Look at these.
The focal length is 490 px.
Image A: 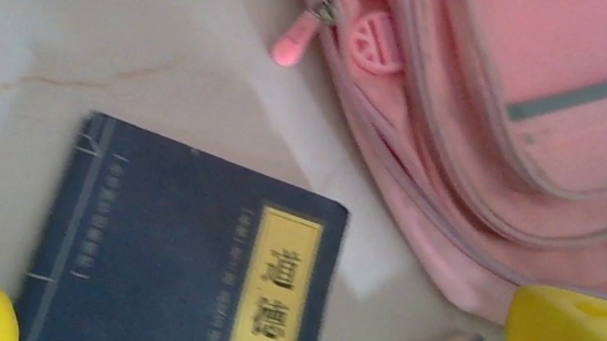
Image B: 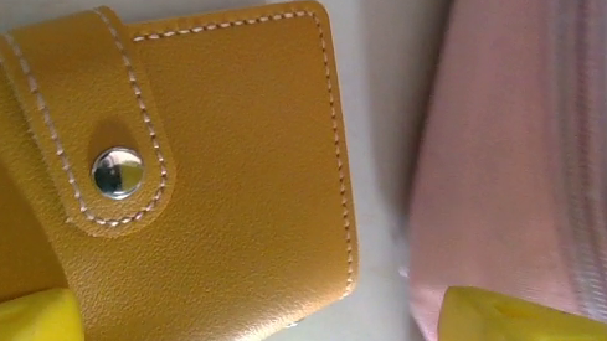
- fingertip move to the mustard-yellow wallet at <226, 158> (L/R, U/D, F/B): 0.007 m to the left, 0.024 m up and 0.018 m forward
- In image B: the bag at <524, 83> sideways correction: 0.064 m to the right
